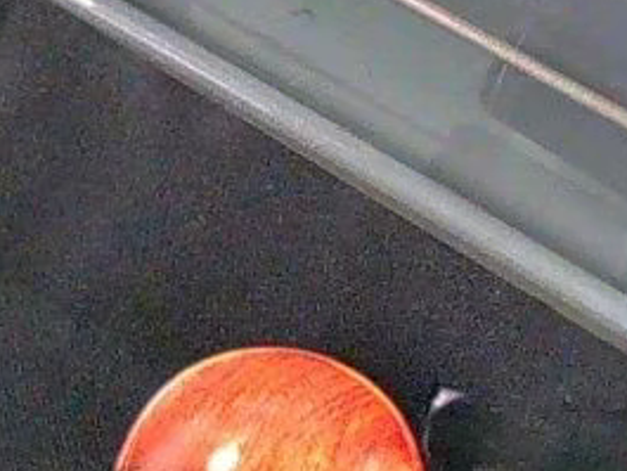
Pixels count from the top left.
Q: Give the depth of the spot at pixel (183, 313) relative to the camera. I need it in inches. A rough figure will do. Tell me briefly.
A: In this image, the depth of the spot at pixel (183, 313) is roughly 9in.
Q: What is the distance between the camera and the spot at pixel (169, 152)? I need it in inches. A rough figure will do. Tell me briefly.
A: The spot at pixel (169, 152) sits 9in from the camera.
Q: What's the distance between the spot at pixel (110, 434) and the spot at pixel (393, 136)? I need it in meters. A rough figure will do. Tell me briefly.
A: The spot at pixel (110, 434) and the spot at pixel (393, 136) are 0.10m apart.
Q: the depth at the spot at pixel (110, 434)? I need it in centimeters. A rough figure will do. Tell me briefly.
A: Seen from the camera, the spot at pixel (110, 434) lies at a depth of 21cm.
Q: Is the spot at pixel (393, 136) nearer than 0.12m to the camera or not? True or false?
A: false
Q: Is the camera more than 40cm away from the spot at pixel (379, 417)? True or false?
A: false
